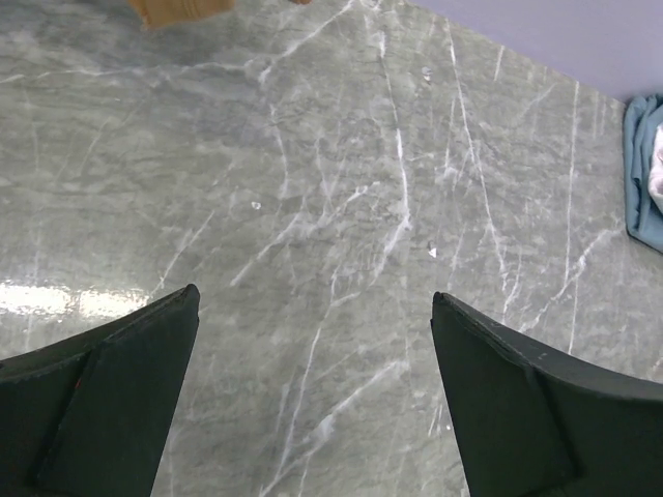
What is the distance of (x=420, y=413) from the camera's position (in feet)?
1.147

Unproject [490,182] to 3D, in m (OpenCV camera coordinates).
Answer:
(0.178, -0.076, 0.449)

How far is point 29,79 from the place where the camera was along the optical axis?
0.882 ft

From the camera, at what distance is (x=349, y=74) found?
1.284 ft

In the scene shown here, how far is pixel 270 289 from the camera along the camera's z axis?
0.313 metres

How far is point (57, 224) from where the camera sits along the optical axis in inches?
10.20

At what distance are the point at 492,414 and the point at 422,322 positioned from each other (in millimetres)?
281

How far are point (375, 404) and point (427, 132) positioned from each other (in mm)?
273

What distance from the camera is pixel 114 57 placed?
0.296m

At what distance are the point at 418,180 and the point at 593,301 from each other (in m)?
0.281

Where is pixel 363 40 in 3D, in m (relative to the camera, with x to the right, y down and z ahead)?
(0.033, -0.213, 0.407)

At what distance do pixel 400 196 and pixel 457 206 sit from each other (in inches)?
2.83

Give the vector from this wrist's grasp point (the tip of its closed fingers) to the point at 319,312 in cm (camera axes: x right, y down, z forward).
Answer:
(-0.3, 3.2, 17.8)

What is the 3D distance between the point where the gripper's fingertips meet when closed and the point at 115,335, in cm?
7.0

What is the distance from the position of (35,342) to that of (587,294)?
0.547 m

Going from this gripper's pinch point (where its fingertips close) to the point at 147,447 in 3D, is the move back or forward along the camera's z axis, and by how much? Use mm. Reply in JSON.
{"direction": "back", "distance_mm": 40}

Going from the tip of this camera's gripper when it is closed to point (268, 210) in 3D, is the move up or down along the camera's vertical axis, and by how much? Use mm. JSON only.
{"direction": "up", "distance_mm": 50}

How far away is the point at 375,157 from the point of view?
38.4 cm

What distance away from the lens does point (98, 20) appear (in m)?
0.296

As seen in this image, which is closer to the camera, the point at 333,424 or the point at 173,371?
the point at 173,371

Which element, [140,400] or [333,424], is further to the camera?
[333,424]

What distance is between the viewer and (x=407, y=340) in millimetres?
359

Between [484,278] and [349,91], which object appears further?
[484,278]

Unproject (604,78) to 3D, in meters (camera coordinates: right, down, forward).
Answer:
(0.394, -0.248, 0.575)

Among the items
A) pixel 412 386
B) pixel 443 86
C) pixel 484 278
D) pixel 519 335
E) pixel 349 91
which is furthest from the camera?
pixel 443 86

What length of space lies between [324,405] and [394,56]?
349 millimetres

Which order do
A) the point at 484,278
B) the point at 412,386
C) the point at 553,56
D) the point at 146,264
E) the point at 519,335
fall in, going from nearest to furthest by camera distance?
the point at 519,335
the point at 146,264
the point at 412,386
the point at 484,278
the point at 553,56
